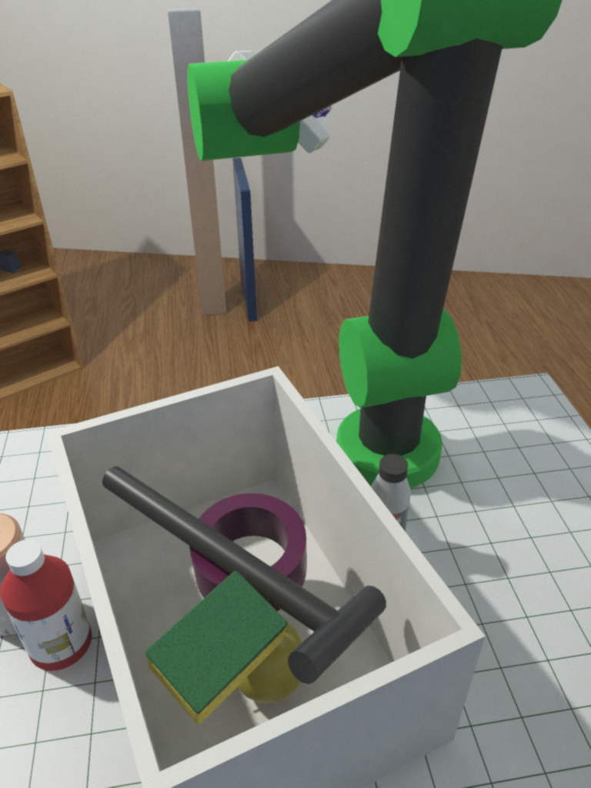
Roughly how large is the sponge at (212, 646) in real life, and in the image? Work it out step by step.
Actual span ≈ 10.1 cm
Edges: (168, 691), (262, 597)
Span in the image = √((262 - 168)² + (691 - 597)²) = 133 px
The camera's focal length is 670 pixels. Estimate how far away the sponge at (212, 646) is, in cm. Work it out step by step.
Depth = focal length × actual span / span in the image = 670 × 10.1 / 133 = 50.9 cm
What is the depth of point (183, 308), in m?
3.007
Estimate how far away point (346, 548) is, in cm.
69.2
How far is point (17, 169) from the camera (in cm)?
227.3
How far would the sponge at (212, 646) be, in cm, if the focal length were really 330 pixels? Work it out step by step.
Depth = focal length × actual span / span in the image = 330 × 10.1 / 133 = 25.1 cm
